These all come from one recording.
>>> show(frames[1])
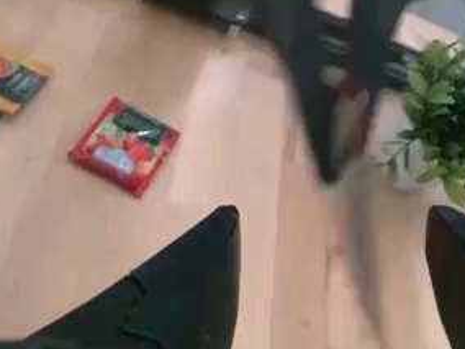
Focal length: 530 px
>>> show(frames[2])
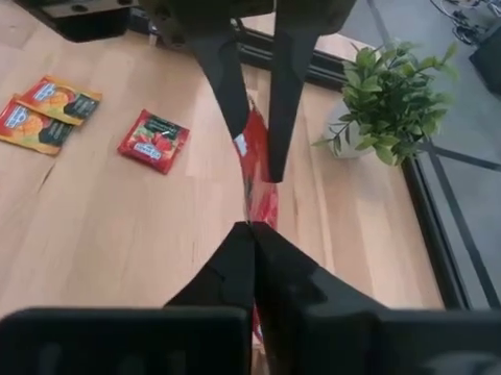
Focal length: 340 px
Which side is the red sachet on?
left
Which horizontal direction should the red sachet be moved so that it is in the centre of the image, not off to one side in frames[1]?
right
